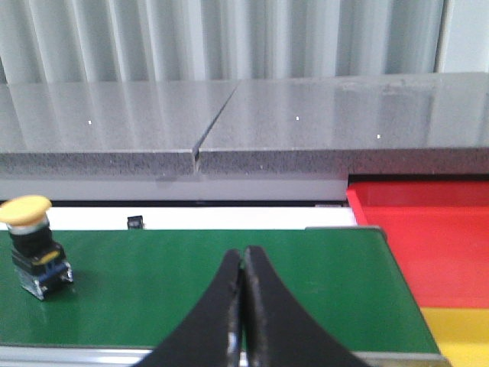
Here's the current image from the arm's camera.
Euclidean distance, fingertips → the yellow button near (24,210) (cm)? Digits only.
22.8
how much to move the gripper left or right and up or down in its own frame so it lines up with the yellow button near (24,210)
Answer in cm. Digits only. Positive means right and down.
(-16.3, 5.1)
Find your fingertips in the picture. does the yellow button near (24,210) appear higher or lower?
higher
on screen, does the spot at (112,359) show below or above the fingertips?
below
